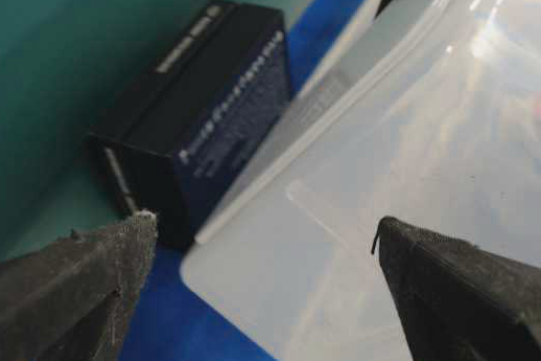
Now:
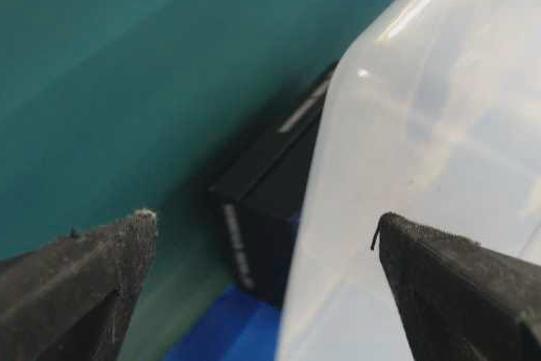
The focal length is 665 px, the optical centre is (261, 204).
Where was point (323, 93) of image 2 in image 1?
[202, 30]
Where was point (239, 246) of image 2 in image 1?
[127, 190]
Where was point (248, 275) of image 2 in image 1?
hidden
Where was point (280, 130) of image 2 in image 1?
[158, 69]
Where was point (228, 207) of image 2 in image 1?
[109, 151]
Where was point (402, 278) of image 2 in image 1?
on the gripper
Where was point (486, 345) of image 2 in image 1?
on the gripper
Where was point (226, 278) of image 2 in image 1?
hidden
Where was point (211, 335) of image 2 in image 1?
hidden
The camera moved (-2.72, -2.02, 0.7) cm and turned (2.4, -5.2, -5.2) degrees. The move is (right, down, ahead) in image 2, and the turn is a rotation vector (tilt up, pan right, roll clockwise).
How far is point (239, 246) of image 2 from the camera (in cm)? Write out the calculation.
In image 1: (127, 190)
Lens distortion: small
With the camera's turn undone = (127, 190) rotated by (-2.4, 5.2, 5.2) degrees = (189, 209)
Parallax in x = 189 - 239 = -50 px
Pixels from centre = 189 - 261 = -72 px
Depth = (focal length * move right - pixels from centre * move ahead) / parallax = (665 * (-2.72) - (-72) * 0.7) / (-50) = (-1808.8 - (-50.4)) / (-50) = -1758.4 / (-50) = 35.2 cm
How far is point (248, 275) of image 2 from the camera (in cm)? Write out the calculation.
In image 1: hidden, so can't triangulate
Depth by eye: about 37.7 cm
